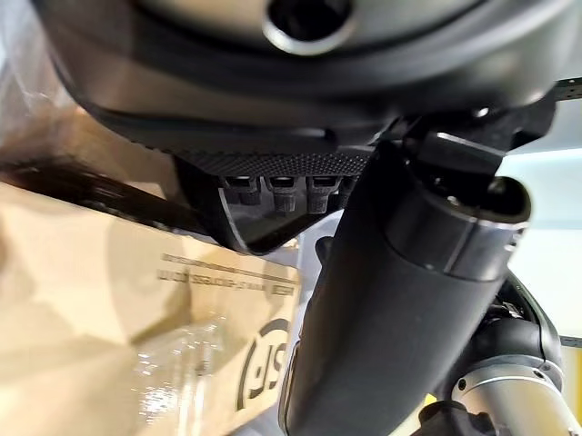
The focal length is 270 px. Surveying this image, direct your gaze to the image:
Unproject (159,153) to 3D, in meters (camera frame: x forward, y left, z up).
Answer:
(0.123, 0.065, 0.033)

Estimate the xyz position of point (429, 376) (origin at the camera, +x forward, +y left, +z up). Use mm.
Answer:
(62, -28, -34)

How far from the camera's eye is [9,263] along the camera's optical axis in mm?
75

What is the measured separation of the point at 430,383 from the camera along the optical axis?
0.06m

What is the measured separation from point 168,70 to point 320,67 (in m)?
0.03

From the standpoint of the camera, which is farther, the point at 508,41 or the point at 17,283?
the point at 17,283

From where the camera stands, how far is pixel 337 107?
0.05m

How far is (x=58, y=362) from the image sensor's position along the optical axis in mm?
87

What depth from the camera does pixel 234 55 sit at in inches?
1.77

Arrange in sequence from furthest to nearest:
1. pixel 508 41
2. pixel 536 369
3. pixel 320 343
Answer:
pixel 536 369 → pixel 320 343 → pixel 508 41

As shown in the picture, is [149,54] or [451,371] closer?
[149,54]

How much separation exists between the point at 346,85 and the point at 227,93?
0.85 inches

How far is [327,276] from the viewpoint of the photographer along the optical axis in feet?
0.21

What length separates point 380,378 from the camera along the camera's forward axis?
0.06 m

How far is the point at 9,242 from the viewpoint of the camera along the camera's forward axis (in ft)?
0.24

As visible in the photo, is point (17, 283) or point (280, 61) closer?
point (280, 61)

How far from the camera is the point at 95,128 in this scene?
0.332 feet

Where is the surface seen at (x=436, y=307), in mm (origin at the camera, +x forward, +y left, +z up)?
(52, -25, -15)

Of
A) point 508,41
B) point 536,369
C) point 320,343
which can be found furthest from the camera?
point 536,369

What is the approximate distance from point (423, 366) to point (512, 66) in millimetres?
59

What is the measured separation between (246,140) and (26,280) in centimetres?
7.8

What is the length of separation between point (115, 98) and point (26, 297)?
69 mm
